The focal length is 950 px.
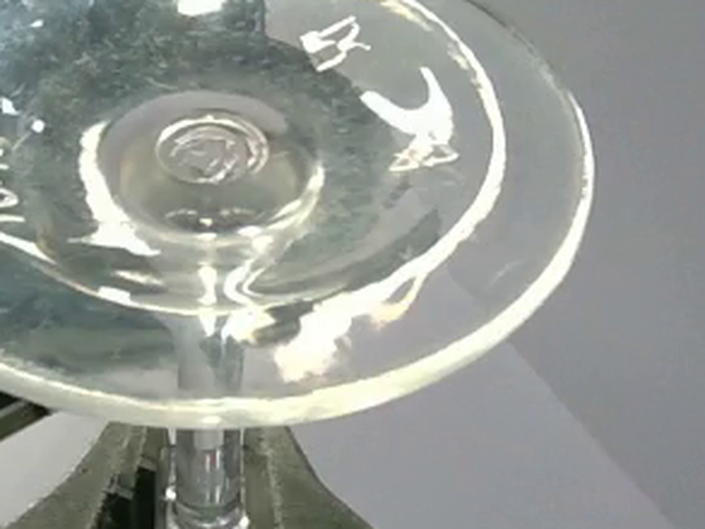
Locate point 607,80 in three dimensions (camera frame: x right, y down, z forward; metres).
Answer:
(0.205, -0.149, 0.801)

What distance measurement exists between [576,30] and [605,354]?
0.335 meters

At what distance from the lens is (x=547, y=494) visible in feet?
3.292

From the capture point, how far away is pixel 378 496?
966 millimetres

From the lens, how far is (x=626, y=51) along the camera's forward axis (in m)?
0.772

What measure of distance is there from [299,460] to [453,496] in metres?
0.900

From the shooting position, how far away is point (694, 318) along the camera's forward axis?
852 millimetres

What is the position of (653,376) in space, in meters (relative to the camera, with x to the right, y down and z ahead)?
(0.284, 0.108, 0.930)

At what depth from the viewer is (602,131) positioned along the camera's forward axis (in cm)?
83.2

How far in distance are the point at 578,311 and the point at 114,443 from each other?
2.917 ft

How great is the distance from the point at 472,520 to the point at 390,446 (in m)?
0.111

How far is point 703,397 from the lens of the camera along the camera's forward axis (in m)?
0.891

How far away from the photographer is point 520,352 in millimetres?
1086

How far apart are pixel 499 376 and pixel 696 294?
11.10 inches

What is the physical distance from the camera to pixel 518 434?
40.67 inches

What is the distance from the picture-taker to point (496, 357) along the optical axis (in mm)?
1080

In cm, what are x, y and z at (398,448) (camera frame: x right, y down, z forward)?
(4.6, 19.4, 99.8)
